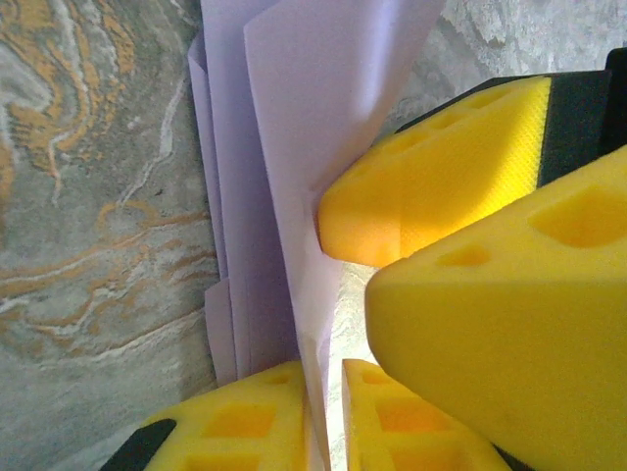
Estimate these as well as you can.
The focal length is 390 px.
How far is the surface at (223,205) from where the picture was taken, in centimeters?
7.8

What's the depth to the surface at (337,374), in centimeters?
11.0

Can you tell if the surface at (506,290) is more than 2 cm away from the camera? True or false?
true

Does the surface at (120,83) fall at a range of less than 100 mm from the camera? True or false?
true

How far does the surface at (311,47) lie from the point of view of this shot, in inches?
3.7

